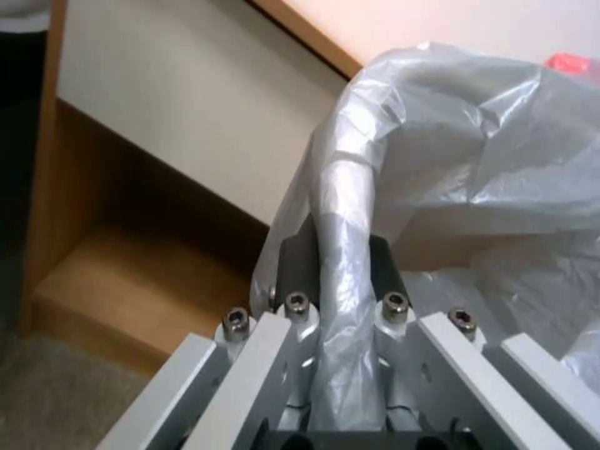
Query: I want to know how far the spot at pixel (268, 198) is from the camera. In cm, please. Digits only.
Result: 33
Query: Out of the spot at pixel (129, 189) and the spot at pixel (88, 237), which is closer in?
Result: spot at pixel (88, 237)
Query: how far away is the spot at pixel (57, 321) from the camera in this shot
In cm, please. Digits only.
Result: 40
